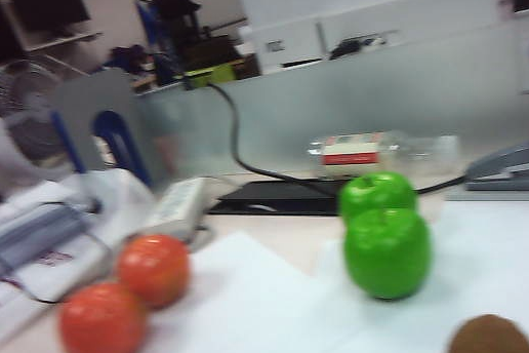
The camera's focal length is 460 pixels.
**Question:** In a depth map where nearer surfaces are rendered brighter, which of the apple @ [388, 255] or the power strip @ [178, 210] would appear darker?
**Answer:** the power strip

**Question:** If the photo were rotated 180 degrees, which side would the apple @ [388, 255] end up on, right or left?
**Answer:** left

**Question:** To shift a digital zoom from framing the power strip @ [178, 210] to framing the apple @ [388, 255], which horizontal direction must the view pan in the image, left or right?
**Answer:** right

